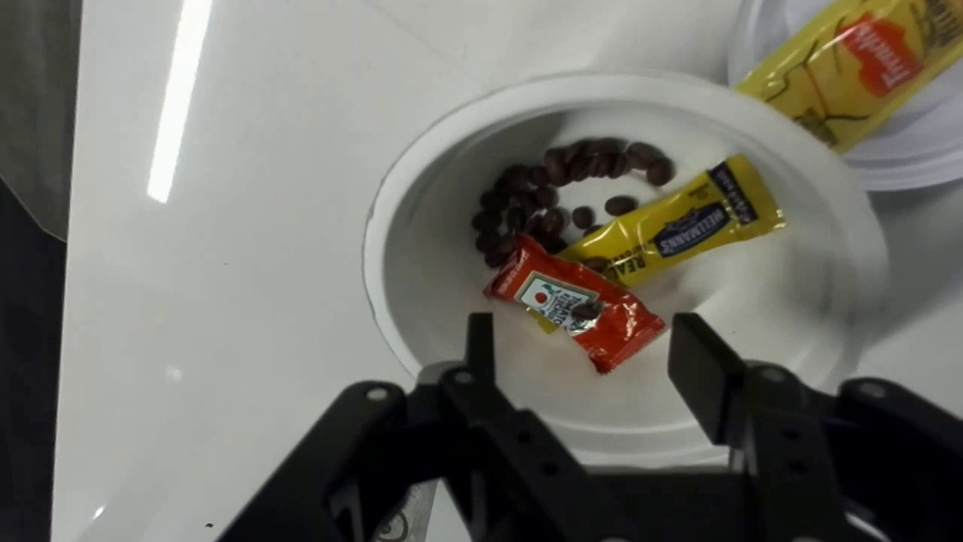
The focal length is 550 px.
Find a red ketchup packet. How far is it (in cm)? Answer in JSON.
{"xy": [543, 281], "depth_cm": 21.0}
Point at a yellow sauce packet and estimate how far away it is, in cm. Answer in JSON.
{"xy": [724, 211], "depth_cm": 17.7}
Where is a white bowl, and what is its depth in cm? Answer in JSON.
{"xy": [784, 288], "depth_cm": 18.5}
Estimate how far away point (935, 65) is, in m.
0.137
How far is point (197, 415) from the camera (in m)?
0.385
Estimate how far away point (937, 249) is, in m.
0.190
